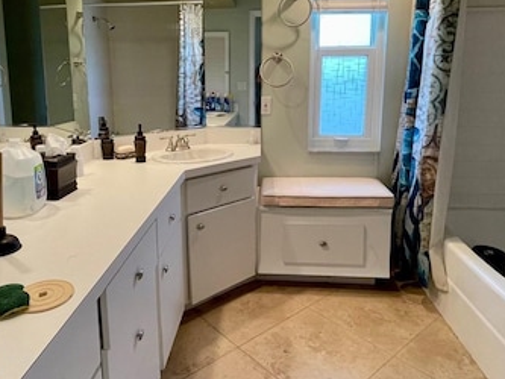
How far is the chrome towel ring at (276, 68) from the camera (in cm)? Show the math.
Endpoints: (276, 51), (276, 89)
Actual size ~ 23.5 cm
Size in pixels = 89 - 51 = 38 px
Focal length ~ 390 px
Distance from the camera = focal length * actual size / size in pixels = 390 * 23.5 / 38 = 241.2 cm
